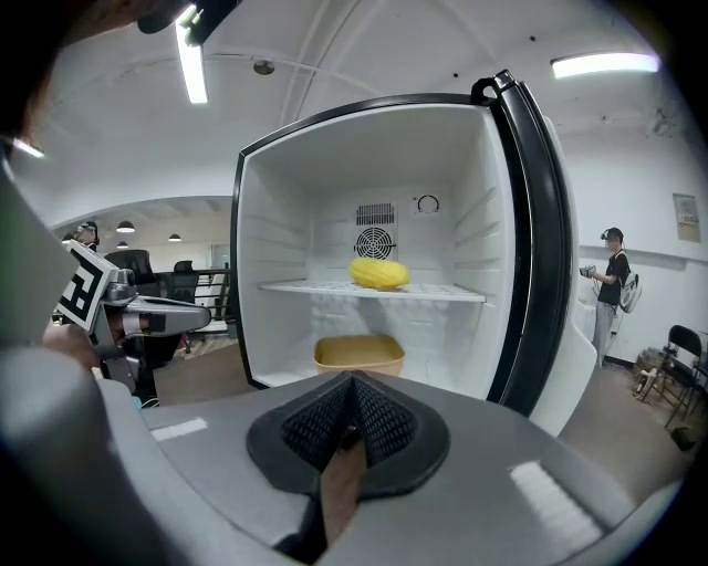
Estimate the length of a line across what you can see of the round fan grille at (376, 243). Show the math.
Real size ≈ 9.3 cm
Opposite edges: (356, 241), (394, 245)
Apparent size = √((394 − 356)² + (245 − 241)²) = 38 px
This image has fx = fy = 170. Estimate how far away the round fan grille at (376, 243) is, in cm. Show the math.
Depth = focal length × real size / apparent size = 170 × 9.3 / 38 = 41.6 cm
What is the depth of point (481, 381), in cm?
16.2
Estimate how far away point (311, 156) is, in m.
0.253
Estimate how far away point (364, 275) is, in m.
0.279
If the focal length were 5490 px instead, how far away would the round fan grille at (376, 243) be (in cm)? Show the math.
Depth = focal length × real size / apparent size = 5490 × 9.3 / 38 = 1343.6 cm
